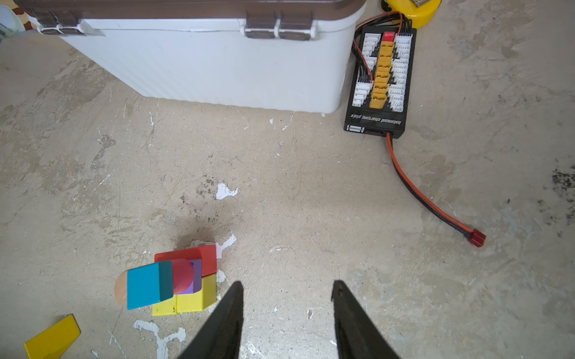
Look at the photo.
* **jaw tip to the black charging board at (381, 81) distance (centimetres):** 24.7
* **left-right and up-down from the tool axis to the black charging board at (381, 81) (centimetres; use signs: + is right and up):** 11.7, 7.5
